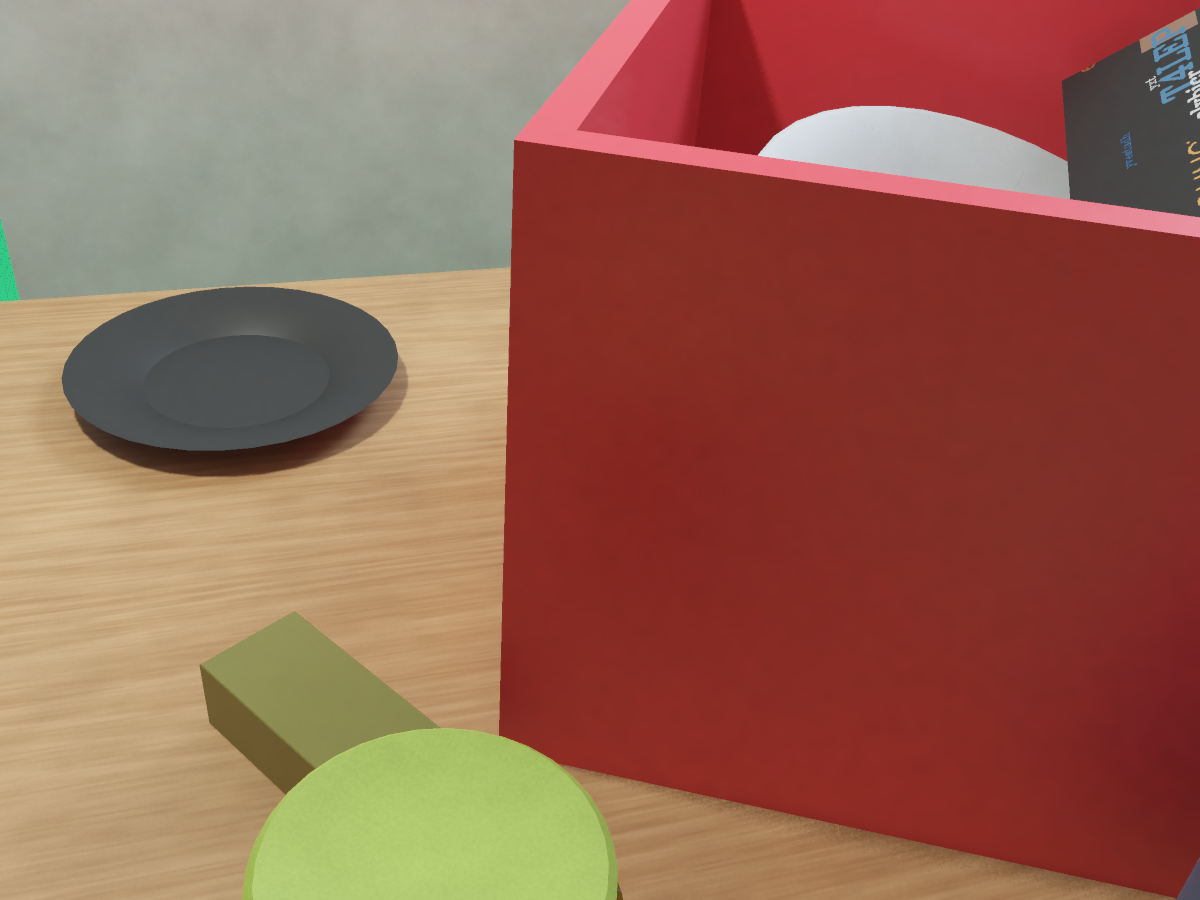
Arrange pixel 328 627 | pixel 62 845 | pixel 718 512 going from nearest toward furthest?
pixel 718 512
pixel 62 845
pixel 328 627

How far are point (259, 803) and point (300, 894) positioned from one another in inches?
6.77

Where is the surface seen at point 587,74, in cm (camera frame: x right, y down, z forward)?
(-0.4, -10.7, 33.8)

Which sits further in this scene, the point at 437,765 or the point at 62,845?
the point at 62,845

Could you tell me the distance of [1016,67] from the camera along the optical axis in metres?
0.53

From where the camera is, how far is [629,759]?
402mm

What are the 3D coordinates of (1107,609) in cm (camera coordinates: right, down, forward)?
(14.0, 4.4, 32.7)

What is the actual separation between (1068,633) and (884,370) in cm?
9.9

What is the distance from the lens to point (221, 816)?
0.38 meters

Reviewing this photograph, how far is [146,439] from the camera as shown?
1.735ft

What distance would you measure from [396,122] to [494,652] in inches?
21.08

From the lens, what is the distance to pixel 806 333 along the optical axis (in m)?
0.30

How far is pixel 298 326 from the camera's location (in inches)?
25.01

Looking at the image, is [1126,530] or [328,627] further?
[328,627]

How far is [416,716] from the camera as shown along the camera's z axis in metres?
0.39

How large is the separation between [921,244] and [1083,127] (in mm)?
234

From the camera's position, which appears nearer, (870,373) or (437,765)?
(437,765)

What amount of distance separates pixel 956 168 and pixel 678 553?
0.24 m

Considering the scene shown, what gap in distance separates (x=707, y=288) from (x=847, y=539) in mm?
85

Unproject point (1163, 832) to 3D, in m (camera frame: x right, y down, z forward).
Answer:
(0.175, 0.119, 0.368)

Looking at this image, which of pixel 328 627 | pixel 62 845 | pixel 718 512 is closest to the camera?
pixel 718 512

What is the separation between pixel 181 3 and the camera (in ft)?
2.58

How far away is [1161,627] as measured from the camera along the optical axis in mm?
327
